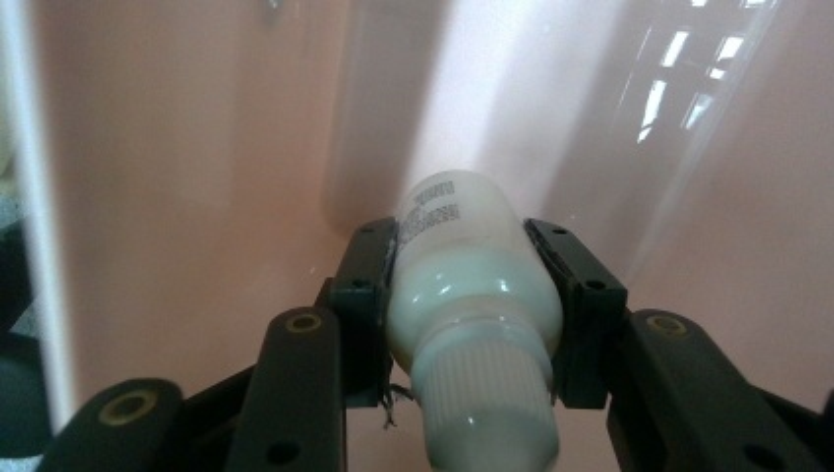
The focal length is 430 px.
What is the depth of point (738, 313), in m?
0.191
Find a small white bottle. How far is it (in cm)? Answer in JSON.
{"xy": [473, 329], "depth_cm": 6.8}
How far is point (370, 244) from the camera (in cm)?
9.5
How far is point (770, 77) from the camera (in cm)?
15.4
